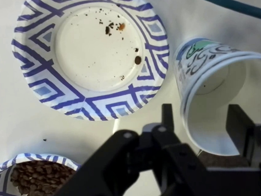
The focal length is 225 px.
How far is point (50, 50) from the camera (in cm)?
24.6
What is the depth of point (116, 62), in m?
0.27
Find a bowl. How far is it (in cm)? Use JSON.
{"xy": [93, 52], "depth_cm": 25.9}
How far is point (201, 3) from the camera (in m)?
0.25
